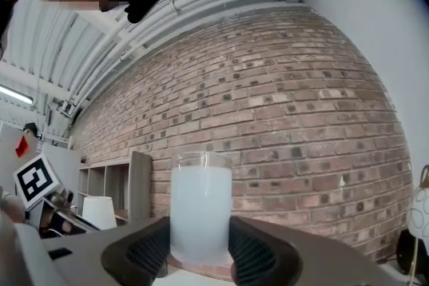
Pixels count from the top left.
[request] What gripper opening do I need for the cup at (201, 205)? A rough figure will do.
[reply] Around 49 millimeters across.
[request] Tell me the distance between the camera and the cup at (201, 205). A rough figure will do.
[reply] Estimated at 83 millimeters.
